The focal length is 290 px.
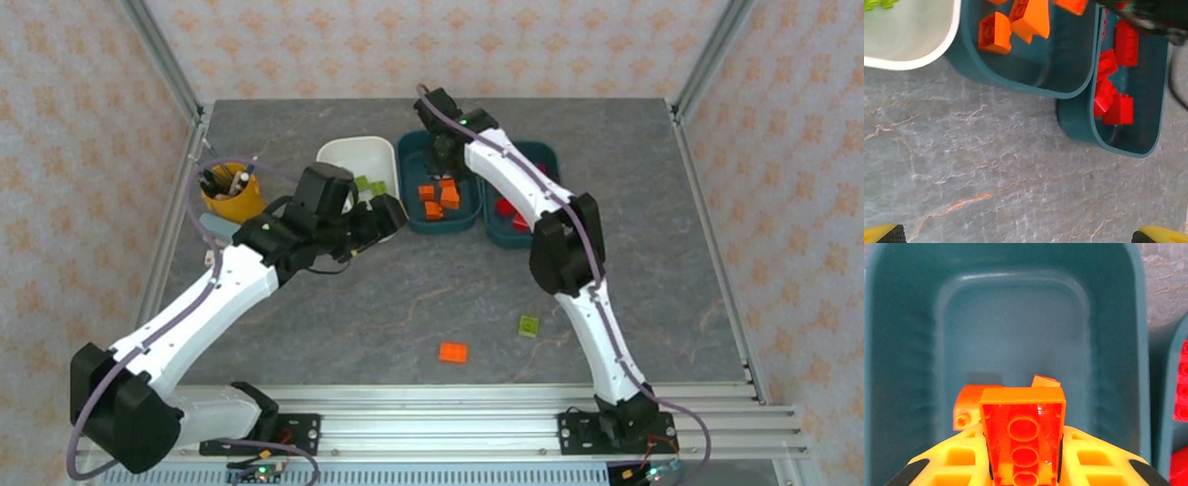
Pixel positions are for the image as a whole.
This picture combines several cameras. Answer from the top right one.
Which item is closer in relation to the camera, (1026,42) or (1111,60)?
(1026,42)

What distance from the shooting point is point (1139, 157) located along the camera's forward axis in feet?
1.265

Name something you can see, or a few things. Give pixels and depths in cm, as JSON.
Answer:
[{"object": "white container", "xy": [871, 51], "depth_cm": 23.5}]

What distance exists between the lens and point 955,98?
11.35 inches

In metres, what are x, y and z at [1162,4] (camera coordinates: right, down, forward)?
(0.085, -0.073, 0.186)

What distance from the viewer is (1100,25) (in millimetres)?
329

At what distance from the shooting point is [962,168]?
29.2cm

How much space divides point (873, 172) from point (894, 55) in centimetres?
10.1

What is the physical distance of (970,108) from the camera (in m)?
0.299

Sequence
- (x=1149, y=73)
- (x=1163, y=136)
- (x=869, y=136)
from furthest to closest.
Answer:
(x=1163, y=136)
(x=1149, y=73)
(x=869, y=136)

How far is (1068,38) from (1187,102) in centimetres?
42.3

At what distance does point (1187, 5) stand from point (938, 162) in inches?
9.15

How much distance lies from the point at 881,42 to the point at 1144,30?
21.1 cm

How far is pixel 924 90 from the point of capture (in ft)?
0.879

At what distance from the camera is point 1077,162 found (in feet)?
1.332

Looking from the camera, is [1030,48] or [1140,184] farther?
[1140,184]

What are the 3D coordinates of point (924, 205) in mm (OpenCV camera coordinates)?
(-96, 80, 266)

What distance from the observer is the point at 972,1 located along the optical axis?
0.298 meters
